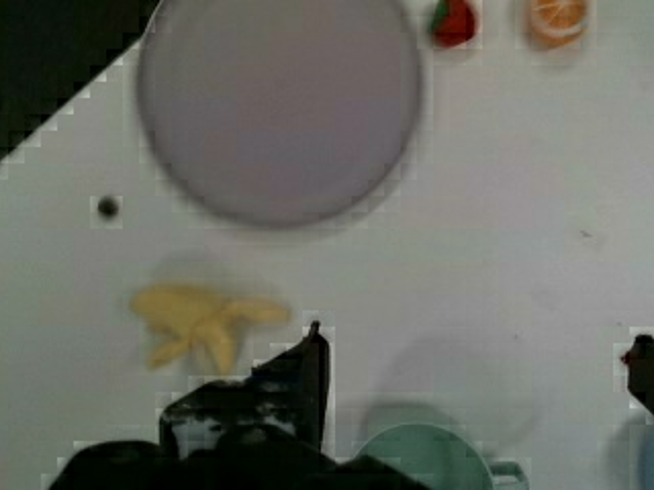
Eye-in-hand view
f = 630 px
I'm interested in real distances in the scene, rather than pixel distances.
Q1. how far away is the spot at (652, 72) from the spot at (227, 174)
A1. About 14.8 in

Q2. How far away does the spot at (471, 254) sit from the point where this was shot?
A2. About 21.6 in

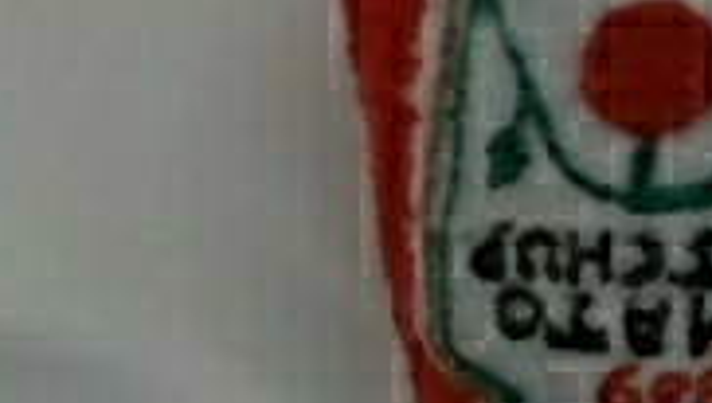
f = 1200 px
Q3. how far away is the spot at (608, 60) from the spot at (647, 314)
A3. About 1.1 in

Q4. How far away does the spot at (608, 60) sit from the point where this was shot?
A4. About 5.1 in

